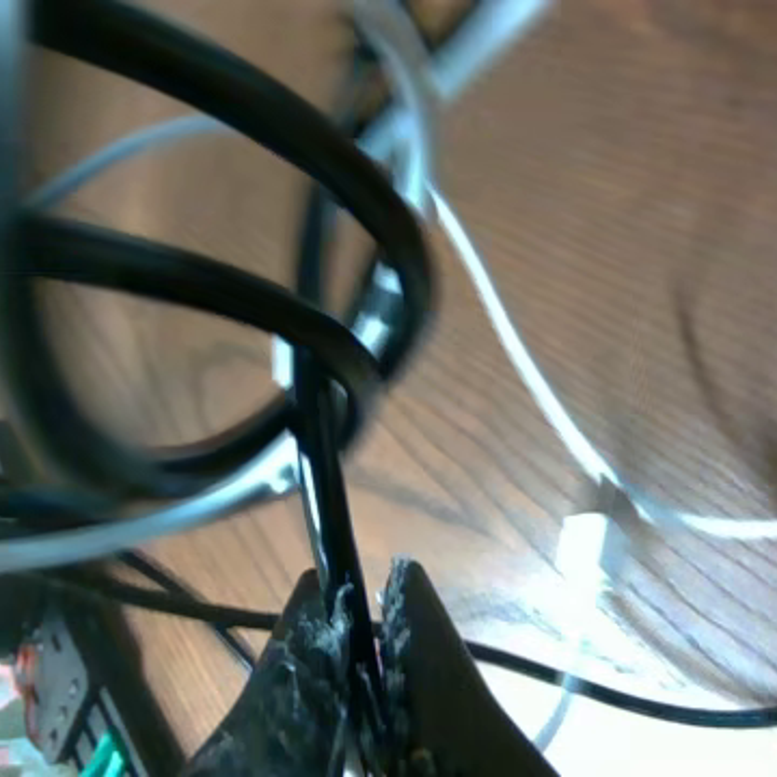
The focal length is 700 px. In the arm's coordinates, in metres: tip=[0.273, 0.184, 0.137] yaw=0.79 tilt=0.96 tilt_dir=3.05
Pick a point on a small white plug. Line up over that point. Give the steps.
Small white plug: at (590, 542)
Going straight down, the gripper lands at: (695, 605)
Offset right in the picture: about -0.030 m
Offset up in the picture: about 0.019 m
Picture right, in the arm's axes = (cos(yaw), sin(yaw)) = (cos(0.79), sin(0.79)) = (0.704, 0.710)
Picture up, in the arm's axes = (-sin(yaw), cos(yaw)) = (-0.710, 0.704)
Move = offset right * picture right + offset up * picture up = -0.030 * (0.704, 0.710) + 0.019 * (-0.710, 0.704) = (-0.035, -0.008) m
New position = tip + move = (0.273, 0.184) + (-0.035, -0.008) = (0.238, 0.176) m
Distance to move = sqrt((-0.035)^2 + (-0.008)^2) = 0.036 m
Already lined up (within 0.02 m)? 0.036 >= 0.02, so no
